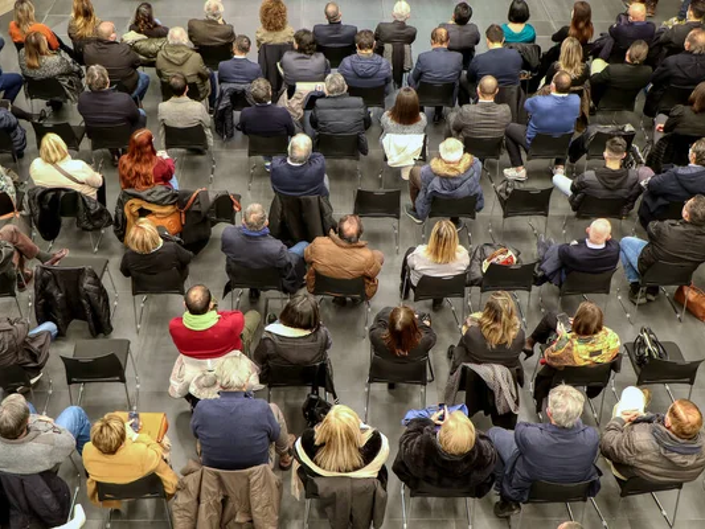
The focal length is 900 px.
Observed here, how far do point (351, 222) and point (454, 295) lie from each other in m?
1.08

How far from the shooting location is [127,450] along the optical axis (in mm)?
5740

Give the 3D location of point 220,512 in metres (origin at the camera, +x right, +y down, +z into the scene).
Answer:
(-0.88, 1.64, 5.97)

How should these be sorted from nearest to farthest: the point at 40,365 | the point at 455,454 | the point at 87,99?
the point at 455,454
the point at 40,365
the point at 87,99

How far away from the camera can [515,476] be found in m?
6.17

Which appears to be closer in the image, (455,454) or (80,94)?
(455,454)

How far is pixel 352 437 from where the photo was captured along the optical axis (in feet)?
18.5

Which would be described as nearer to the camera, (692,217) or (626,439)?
(626,439)

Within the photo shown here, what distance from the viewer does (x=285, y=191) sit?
8540 millimetres

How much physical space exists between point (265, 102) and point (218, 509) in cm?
451

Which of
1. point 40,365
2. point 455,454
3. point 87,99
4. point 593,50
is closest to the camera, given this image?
point 455,454

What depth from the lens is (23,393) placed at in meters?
7.41

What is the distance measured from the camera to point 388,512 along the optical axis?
664 centimetres

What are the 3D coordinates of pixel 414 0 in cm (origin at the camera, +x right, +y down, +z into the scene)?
(94, -398, 1360)

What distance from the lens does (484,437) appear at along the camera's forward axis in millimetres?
6098

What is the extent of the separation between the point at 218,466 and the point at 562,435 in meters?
2.27

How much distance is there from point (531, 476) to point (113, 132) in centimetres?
554

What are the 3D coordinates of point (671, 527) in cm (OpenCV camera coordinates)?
(233, 192, 661)

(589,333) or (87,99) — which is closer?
(589,333)

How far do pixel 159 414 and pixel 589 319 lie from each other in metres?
3.21

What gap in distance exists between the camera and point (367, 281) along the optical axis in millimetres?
7764

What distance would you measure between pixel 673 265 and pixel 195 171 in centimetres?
512

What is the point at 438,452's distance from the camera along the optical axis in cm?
581
